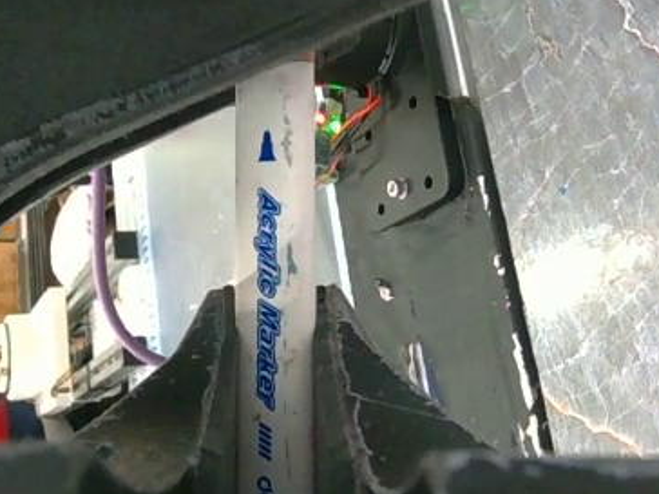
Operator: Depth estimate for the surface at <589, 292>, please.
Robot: 29.3 centimeters
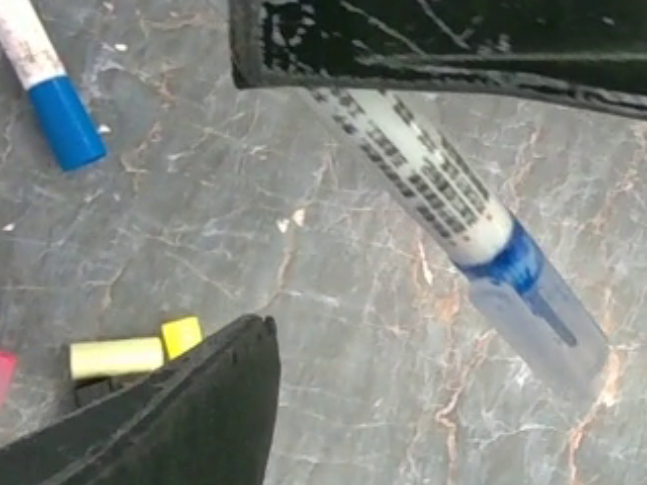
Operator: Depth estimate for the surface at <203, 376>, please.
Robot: 11.7 centimeters
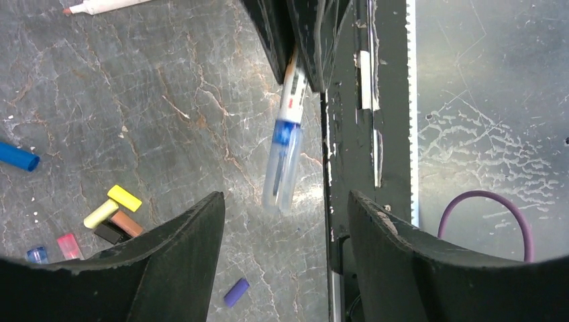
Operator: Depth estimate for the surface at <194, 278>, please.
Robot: 9.9 centimeters
